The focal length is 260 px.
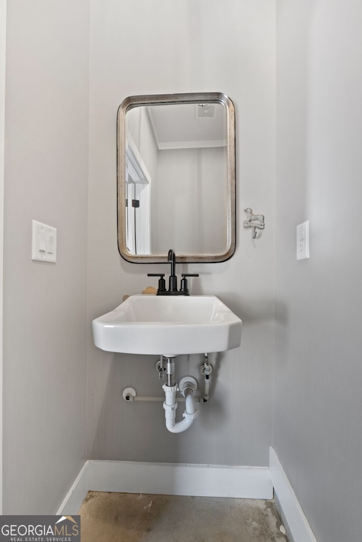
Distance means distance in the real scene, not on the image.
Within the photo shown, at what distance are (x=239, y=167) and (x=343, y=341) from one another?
770 millimetres

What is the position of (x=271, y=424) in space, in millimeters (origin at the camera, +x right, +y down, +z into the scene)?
(366, 621, 1036)

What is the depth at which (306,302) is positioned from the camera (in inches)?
30.5

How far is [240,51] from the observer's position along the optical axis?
1.06 metres

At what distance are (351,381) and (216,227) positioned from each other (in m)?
0.70

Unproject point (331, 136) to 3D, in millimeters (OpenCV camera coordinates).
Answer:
(374, -334, 639)

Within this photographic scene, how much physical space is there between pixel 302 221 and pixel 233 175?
38 centimetres

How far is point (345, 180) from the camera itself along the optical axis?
0.57 metres

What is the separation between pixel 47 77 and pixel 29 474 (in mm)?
1113

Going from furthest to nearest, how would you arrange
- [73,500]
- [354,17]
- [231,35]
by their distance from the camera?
[231,35] > [73,500] > [354,17]

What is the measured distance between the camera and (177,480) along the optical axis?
1.03 m

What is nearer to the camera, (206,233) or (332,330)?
(332,330)

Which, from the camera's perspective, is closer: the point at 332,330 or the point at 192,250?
the point at 332,330

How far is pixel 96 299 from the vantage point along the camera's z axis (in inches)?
42.4

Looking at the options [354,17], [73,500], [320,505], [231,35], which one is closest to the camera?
[354,17]

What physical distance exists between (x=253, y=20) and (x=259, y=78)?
0.24m

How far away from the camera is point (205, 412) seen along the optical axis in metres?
1.04

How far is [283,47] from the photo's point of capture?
3.21 feet

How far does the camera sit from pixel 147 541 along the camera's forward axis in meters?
0.84

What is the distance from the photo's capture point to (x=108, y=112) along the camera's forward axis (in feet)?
3.60

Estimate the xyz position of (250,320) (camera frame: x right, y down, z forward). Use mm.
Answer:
(285, 202, 1050)

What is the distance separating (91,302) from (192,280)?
0.43m

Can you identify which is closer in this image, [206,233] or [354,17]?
[354,17]
